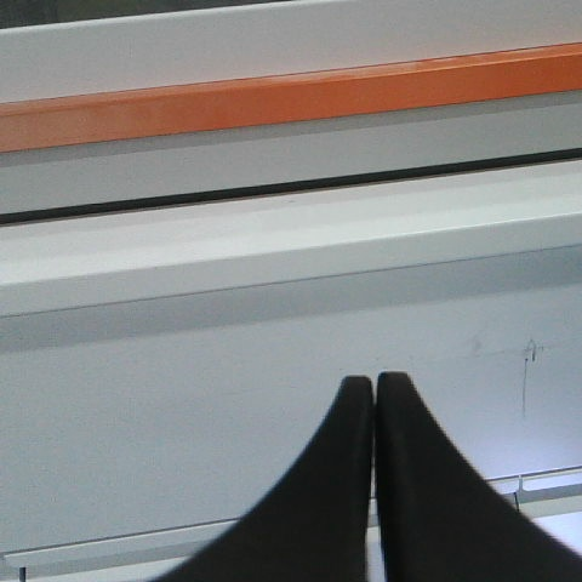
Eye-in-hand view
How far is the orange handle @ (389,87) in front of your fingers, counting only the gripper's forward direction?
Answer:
Roughly 228 mm.
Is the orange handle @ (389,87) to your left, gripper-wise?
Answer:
No
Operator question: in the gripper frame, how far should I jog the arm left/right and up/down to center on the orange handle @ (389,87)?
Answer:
Right by 12 mm; up by 43 mm.
